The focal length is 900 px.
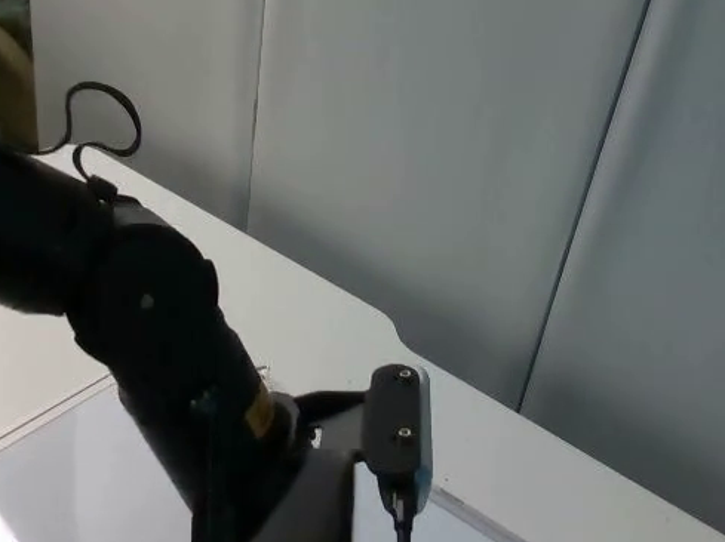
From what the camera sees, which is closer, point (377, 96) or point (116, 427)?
point (116, 427)

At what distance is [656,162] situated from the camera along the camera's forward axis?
0.717 m

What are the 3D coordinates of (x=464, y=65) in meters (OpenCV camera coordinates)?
(0.091, -0.182, 0.799)

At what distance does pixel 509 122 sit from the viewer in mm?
791

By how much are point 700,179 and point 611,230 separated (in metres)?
0.090

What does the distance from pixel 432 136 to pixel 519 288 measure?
0.542 ft

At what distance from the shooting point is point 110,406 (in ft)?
2.441

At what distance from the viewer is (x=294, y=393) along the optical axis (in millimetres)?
797

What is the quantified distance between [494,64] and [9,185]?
543mm

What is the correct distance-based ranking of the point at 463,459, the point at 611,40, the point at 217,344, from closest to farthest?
the point at 217,344
the point at 611,40
the point at 463,459

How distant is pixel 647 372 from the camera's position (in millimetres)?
792

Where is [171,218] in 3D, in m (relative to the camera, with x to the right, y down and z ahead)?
(-0.212, -0.058, 1.011)

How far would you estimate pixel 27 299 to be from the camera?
32.4 cm

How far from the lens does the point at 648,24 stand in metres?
0.683

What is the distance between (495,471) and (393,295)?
0.858ft

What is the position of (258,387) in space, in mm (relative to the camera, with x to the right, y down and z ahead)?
(-44, 50, 387)

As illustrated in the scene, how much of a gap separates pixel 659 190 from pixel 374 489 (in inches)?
13.01

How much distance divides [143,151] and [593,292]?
0.611m

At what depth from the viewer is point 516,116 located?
0.783 m

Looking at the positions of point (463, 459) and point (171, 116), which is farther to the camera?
point (171, 116)

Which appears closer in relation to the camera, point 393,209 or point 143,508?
point 143,508

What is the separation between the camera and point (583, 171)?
0.762m

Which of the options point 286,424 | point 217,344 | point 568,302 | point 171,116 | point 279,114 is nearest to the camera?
point 217,344
